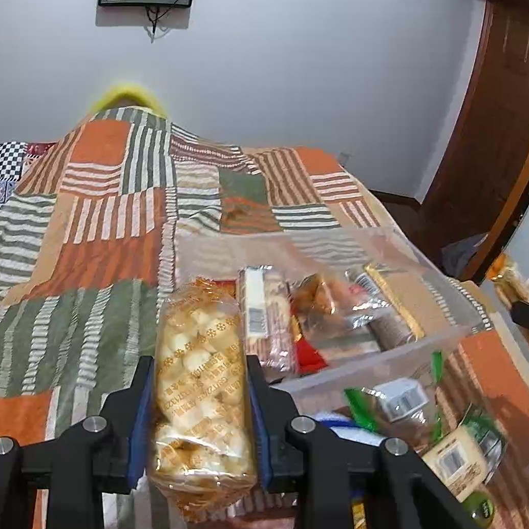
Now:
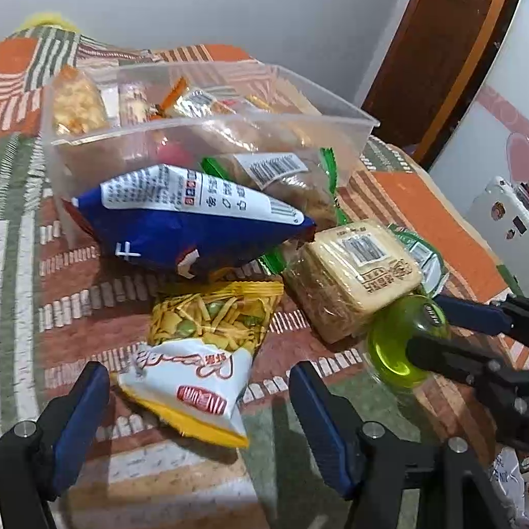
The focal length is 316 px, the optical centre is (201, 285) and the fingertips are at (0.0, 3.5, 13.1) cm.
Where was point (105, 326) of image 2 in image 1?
[257, 526]
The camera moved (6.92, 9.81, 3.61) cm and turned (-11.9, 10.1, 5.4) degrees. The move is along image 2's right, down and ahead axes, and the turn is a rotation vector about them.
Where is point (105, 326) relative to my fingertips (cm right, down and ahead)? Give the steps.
Same point in image 1: (257, 526)
Lens distortion: too large to triangulate
Depth ≈ 16.0 cm
Right of the camera ≈ -5.1 cm
Down from the camera ≈ 2.2 cm
Offset = (right, down, depth) − fingertips = (-5.1, 2.2, 16.0) − (0.0, 3.5, 13.1) = (-5.1, -1.3, 2.9) cm
Between the fingers? no
